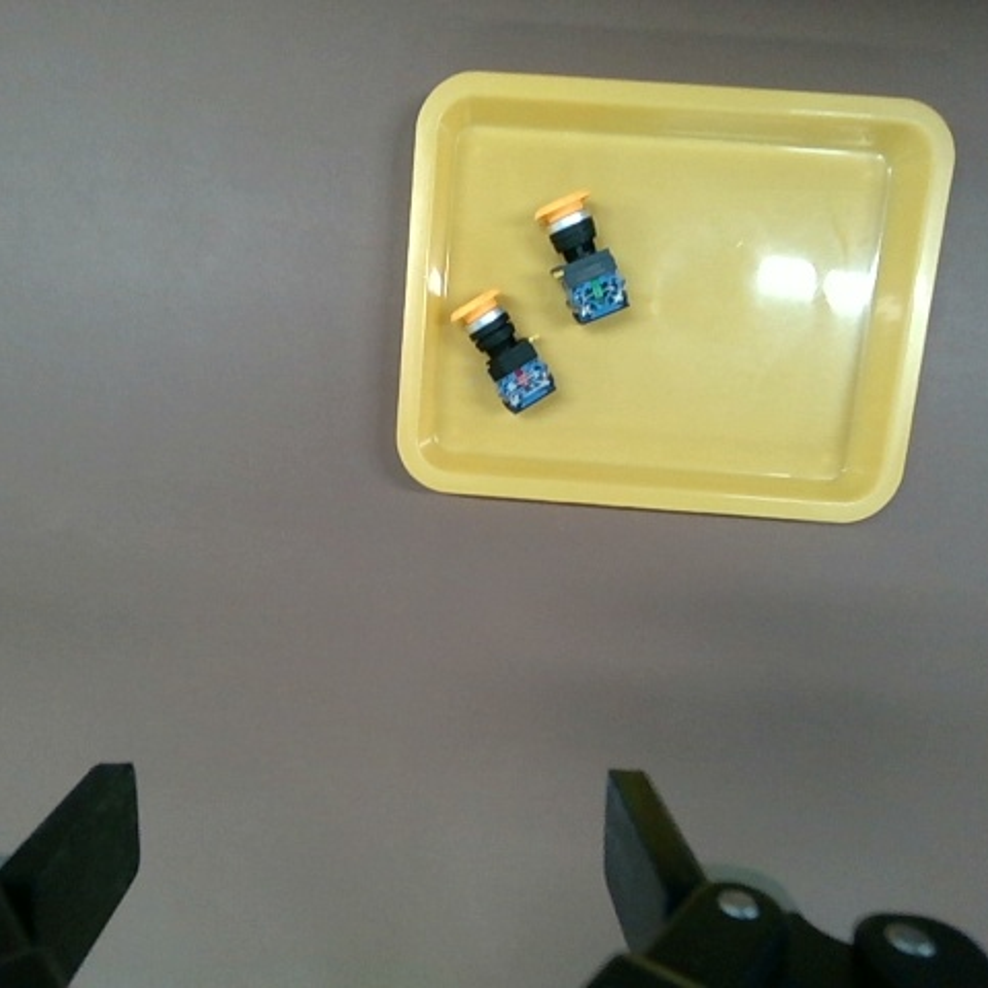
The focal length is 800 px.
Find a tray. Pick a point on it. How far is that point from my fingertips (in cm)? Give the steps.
Where the fingertips would meet: at (378, 787), depth ≈ 16.4 cm
Tray: at (770, 221), depth ≈ 52.5 cm
Ahead = object depth - fingertip depth = 52.5 - 16.4 = 36.1 cm
Right of the fingertips ≈ 23.6 cm
Down from the fingertips ≈ -24.3 cm
Distance = √(ahead² + right² + down²) = √(36.1² + 23.6² + (-24.3)²) = 49.5 cm
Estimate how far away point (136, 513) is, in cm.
57.4
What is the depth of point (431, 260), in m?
0.512
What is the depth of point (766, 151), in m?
0.518
